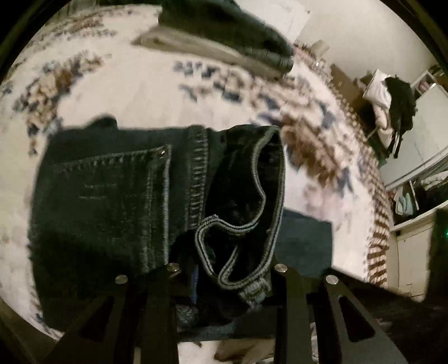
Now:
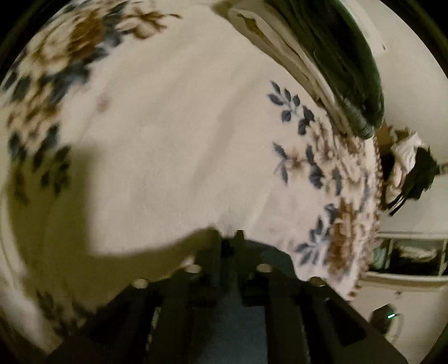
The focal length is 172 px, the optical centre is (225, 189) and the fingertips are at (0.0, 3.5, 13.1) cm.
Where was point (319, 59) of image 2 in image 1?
[208, 34]
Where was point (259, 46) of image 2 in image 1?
[167, 50]
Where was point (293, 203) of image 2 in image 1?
[210, 111]
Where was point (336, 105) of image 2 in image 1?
[243, 57]
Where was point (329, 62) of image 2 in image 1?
[215, 31]
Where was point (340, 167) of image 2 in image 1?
[270, 93]
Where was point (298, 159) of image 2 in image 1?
[205, 88]
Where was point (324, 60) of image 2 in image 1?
[212, 32]
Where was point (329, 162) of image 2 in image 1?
[248, 89]
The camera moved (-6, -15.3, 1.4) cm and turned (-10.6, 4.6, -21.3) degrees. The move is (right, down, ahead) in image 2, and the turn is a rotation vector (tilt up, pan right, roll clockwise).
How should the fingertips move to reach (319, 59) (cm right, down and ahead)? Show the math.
Match in image 1: (208, 34)
Lens distortion: too large to triangulate
Depth ≈ 15.7 cm
Right of the camera ≈ 13.0 cm
Down from the camera ≈ -17.8 cm
From the fingertips = (right, down, depth) − fingertips = (13.0, -17.8, 15.7) − (0.0, 3.5, 13.1) = (13.0, -21.3, 2.6) cm
Between the fingers? no
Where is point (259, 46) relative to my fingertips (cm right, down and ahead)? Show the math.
Match in image 1: (167, 50)
Lens distortion: too large to triangulate
Depth ≈ 15.9 cm
Right of the camera ≈ 4.3 cm
Down from the camera ≈ -18.2 cm
From the fingertips = (right, down, depth) − fingertips = (4.3, -18.2, 15.9) − (0.0, 3.5, 13.1) = (4.3, -21.7, 2.8) cm
Between the fingers? no
